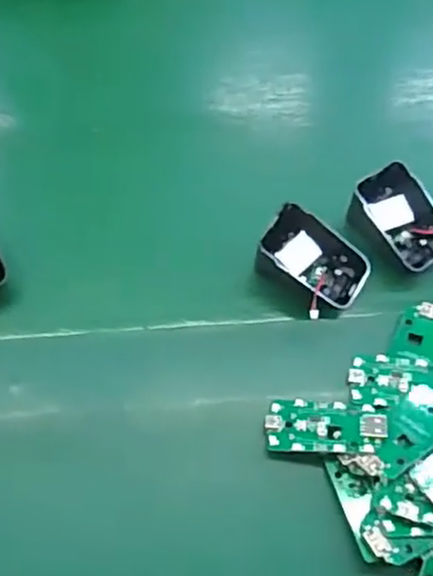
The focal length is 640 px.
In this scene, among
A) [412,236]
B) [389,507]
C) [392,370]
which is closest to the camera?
[389,507]

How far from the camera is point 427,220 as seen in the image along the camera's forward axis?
1.429 feet

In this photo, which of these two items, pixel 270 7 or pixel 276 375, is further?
pixel 270 7

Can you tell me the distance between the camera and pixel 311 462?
36.4 centimetres

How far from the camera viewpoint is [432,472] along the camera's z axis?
1.122 ft

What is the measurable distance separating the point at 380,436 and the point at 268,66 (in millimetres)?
483

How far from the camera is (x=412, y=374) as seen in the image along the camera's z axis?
38.3cm

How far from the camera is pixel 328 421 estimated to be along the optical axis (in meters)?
0.36

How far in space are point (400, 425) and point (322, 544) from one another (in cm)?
7.7

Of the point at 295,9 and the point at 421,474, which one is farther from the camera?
the point at 295,9

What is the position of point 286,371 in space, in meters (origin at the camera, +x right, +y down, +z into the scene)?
(0.042, 0.051, 0.395)

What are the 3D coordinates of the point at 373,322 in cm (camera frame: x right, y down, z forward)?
(9.8, 2.2, 41.2)

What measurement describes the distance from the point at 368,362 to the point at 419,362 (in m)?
0.03

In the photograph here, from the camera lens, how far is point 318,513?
0.35 meters

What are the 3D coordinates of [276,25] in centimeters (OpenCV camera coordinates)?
(6.3, -28.1, 69.9)

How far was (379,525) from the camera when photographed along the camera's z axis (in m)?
0.34

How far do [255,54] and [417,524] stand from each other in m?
0.53

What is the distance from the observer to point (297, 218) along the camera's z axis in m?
0.41

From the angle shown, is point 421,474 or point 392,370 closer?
point 421,474

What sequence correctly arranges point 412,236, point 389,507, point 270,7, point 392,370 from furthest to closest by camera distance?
1. point 270,7
2. point 412,236
3. point 392,370
4. point 389,507

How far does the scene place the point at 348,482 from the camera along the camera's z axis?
0.36 meters

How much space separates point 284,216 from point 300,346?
8.1 centimetres

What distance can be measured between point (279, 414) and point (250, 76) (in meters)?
0.45
